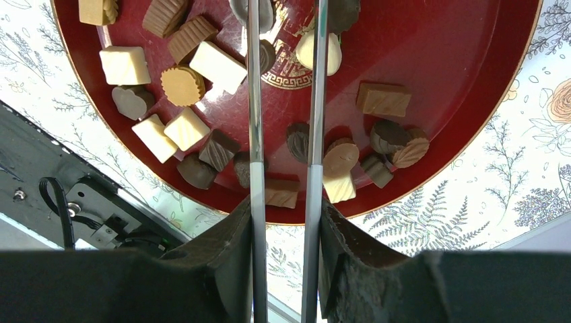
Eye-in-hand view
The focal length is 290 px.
Question: Give me the range from the camera to the red plate at pixel column 443, row 47. Report lengths in millimeters. A rough figure will do.
Answer: about 207 millimeters

Question: Does the chocolate at pixel column 219, row 149 fit in 10 millimeters of space side to side? Return a boolean.
Answer: false

